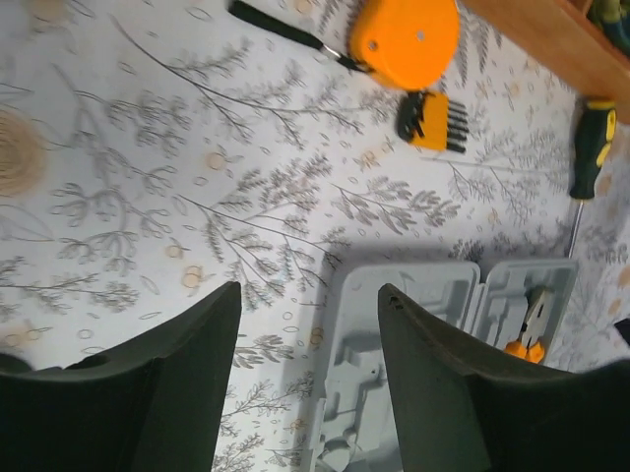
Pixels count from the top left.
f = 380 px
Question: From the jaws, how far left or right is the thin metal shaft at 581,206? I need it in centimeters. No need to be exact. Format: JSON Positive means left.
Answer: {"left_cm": -25}

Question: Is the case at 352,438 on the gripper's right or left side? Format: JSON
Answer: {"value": "right"}

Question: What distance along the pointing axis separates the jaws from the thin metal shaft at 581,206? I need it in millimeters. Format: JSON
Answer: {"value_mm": 170}

